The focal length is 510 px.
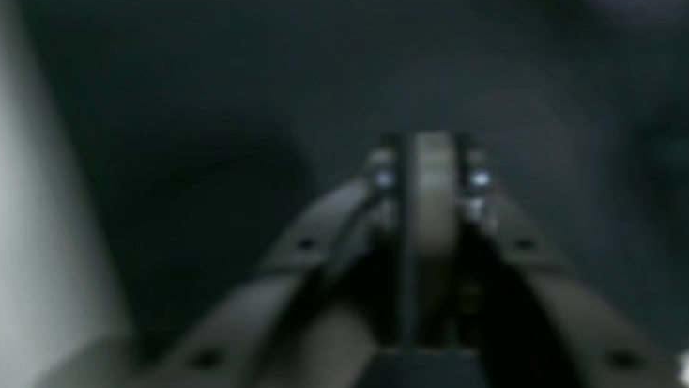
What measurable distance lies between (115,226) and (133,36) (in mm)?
62

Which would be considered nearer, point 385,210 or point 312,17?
point 385,210

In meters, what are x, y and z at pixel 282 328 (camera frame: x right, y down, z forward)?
(-0.008, 0.018, 0.071)

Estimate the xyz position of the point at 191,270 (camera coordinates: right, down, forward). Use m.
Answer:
(-0.049, 0.025, 0.179)

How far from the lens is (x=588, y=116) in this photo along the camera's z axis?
7.79 inches

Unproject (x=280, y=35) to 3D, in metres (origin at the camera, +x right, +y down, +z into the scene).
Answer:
(-0.022, -0.056, 0.182)

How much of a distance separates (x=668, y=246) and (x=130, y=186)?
212 mm

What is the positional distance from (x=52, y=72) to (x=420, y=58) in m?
0.121

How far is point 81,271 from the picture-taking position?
0.176 m

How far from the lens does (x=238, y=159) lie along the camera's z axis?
0.592ft

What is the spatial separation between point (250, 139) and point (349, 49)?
0.048 metres

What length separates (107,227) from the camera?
6.96 inches

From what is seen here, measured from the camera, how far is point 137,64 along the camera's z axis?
17.6cm

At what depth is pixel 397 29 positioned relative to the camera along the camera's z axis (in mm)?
187

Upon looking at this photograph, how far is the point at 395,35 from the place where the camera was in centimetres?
18.7

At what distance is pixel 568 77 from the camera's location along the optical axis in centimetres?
19.6

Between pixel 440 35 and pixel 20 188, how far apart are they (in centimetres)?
14.9

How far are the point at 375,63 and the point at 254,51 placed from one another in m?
0.042

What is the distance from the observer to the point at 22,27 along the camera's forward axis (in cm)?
17.2

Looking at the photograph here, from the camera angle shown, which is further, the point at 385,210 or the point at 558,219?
the point at 558,219

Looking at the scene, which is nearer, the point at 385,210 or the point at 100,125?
the point at 385,210
